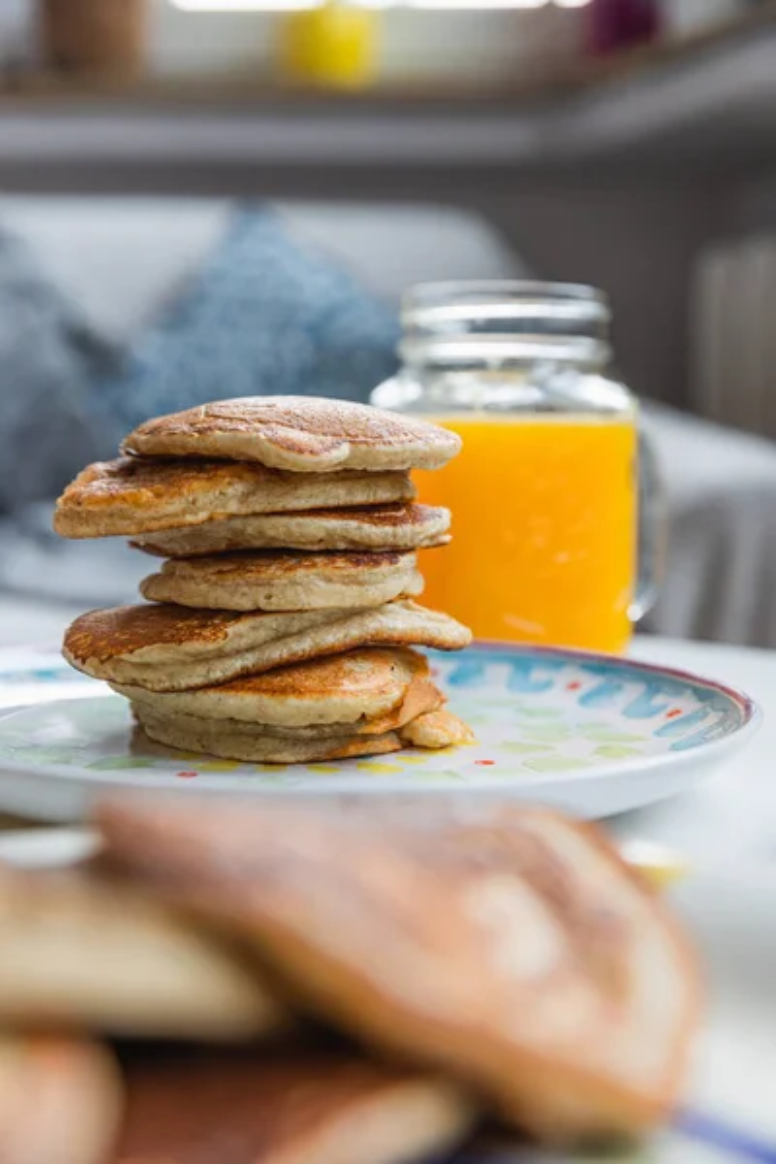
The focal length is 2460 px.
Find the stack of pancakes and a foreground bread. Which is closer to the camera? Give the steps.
Stack of pancakes: pixel (272, 581), depth ≈ 63.7 cm
Foreground bread: pixel (451, 947), depth ≈ 40.7 cm
Compare the depths: 40.7 < 63.7
Answer: foreground bread
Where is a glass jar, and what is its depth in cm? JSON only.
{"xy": [528, 460], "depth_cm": 81.9}
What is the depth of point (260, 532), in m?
0.641
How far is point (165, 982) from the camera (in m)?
0.407
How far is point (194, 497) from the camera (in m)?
0.623
